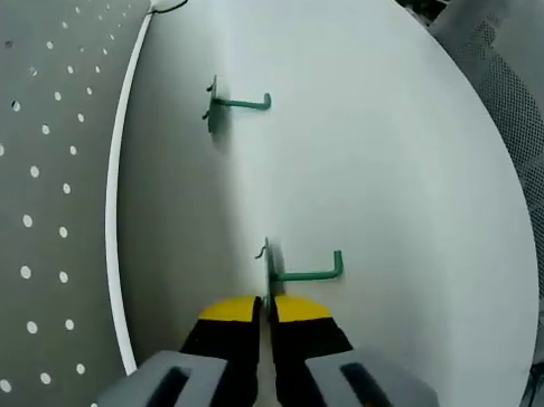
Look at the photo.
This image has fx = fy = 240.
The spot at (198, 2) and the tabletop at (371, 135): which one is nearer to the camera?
the tabletop at (371, 135)
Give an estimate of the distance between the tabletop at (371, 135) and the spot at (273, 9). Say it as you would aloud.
nineteen centimetres
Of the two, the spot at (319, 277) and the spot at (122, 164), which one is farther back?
the spot at (122, 164)
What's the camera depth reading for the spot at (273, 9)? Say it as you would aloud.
twenty centimetres
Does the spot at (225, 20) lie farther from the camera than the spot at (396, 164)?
yes
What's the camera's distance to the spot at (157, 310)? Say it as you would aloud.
twelve centimetres
